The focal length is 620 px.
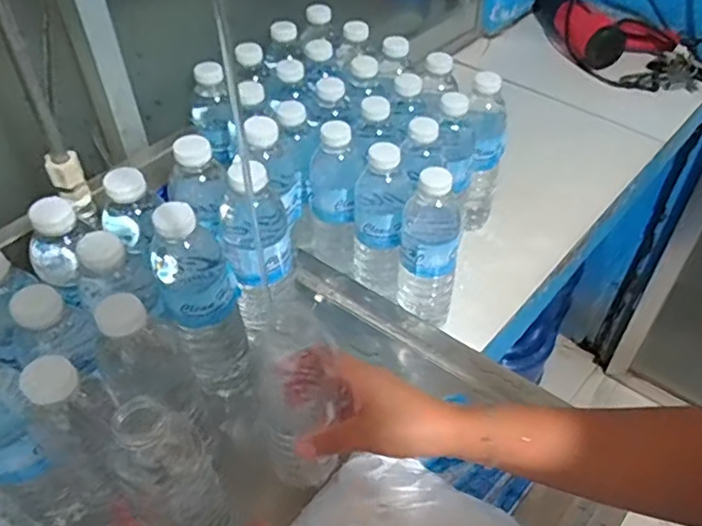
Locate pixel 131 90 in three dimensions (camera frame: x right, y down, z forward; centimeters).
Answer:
(-23.7, -18.3, 72.1)

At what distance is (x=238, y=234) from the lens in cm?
55.6

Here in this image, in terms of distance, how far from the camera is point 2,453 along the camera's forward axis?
0.437 m

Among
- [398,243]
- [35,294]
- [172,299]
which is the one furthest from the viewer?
[398,243]

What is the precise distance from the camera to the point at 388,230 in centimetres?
65.8

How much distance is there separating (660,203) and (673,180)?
5.7cm

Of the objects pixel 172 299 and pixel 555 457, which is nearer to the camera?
pixel 555 457

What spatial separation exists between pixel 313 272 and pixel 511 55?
26.89 inches

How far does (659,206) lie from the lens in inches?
53.61

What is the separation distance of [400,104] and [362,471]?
421 millimetres

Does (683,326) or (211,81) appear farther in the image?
(683,326)

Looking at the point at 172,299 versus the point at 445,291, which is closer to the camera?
the point at 172,299

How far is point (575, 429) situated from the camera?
0.411 metres

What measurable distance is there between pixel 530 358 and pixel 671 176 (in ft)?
1.590

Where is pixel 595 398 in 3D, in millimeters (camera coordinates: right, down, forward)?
(684, 378, 1662)

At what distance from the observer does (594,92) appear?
1077 millimetres

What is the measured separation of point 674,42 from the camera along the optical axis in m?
1.120

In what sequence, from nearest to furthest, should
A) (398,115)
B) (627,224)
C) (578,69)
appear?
(398,115)
(578,69)
(627,224)

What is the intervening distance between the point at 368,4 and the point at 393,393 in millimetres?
971

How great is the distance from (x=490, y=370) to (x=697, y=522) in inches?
10.33

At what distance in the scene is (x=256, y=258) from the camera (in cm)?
56.5

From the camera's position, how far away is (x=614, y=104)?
104.8 centimetres

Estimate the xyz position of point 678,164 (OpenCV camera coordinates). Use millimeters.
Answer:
(684, -202, 1291)
